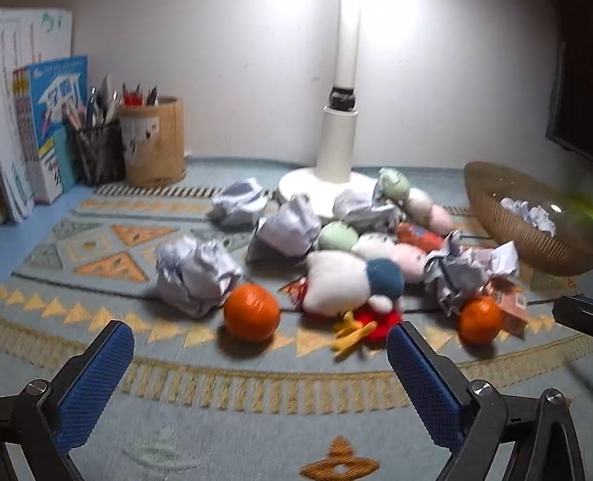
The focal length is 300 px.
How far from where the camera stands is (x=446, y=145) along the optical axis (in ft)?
1.52

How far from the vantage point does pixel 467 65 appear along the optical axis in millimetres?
384

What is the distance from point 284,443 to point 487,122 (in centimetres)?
56.2

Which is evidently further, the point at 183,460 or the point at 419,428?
the point at 419,428

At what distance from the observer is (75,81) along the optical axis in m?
0.33

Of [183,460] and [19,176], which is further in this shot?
[19,176]

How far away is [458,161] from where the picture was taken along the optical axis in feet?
1.57

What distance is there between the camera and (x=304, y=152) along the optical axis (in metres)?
0.47

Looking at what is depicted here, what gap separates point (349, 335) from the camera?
20.4 cm

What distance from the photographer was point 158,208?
34.4cm

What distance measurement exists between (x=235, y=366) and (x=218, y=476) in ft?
0.25

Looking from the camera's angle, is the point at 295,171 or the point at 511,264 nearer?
the point at 511,264

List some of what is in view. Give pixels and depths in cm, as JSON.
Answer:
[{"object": "crumpled paper ball", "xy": [197, 273], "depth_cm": 20.2}, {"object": "white lamp", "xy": [340, 138], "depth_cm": 37.9}, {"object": "pen holder", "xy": [153, 143], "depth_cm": 35.4}]

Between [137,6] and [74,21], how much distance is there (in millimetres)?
127

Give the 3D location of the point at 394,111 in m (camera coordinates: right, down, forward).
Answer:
(0.159, -0.202, 0.432)

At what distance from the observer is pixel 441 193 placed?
47.0 centimetres

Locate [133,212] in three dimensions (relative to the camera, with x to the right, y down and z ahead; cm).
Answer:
(-19.7, -3.4, 33.0)

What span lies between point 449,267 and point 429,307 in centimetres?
4.5
